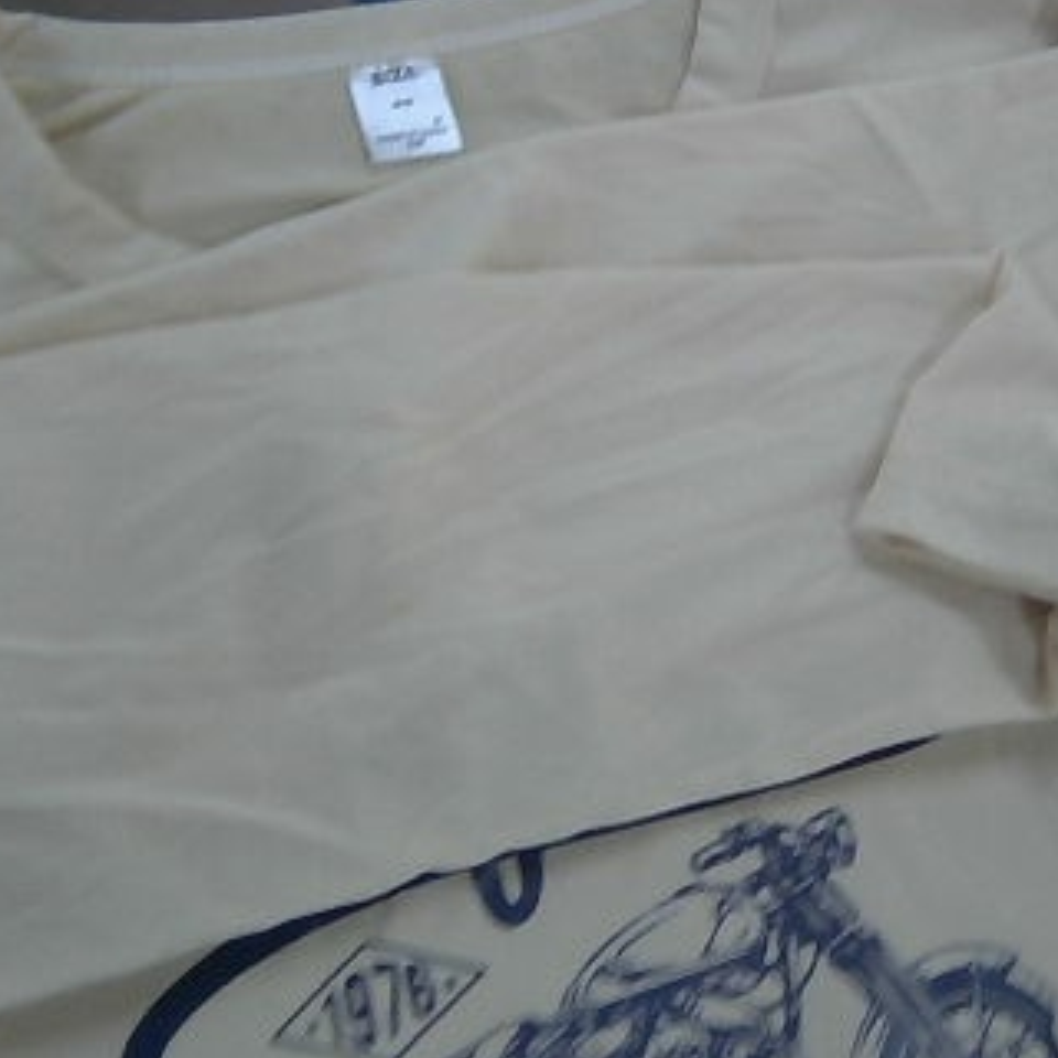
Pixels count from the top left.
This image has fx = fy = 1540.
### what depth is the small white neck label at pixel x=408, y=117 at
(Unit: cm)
About 35 centimeters.

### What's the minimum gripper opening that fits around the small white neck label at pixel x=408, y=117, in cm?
About 2 centimeters.

